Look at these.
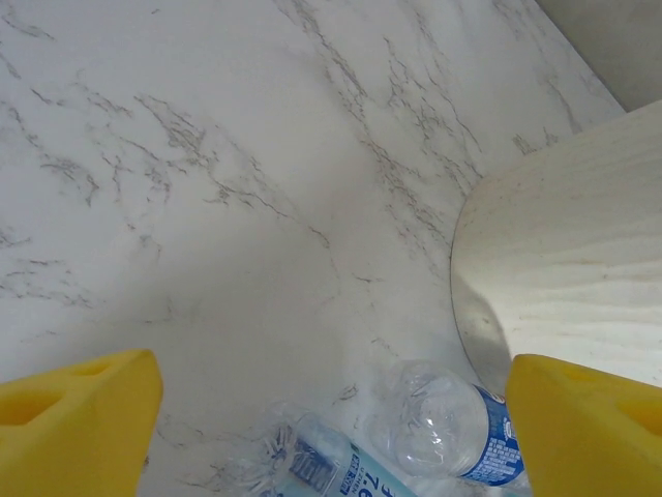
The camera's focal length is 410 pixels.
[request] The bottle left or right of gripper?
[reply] right
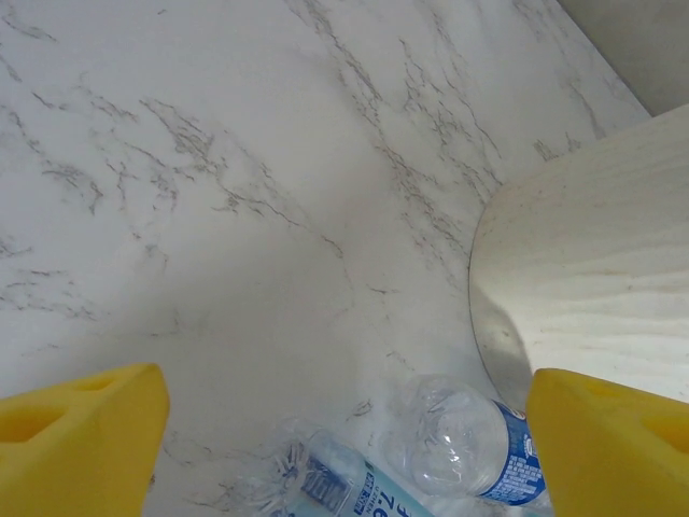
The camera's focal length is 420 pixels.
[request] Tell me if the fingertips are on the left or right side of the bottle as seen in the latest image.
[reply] left
